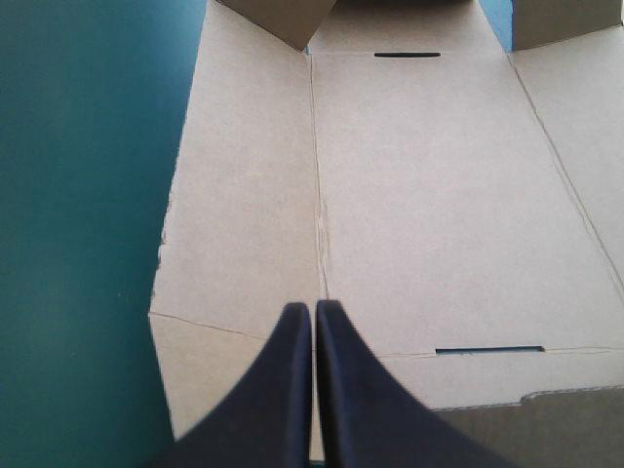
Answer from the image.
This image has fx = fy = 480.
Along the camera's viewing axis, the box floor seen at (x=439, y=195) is 36 centimeters out.
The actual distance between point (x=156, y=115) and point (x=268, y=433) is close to 38 centimeters.
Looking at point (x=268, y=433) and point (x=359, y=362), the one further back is point (x=359, y=362).
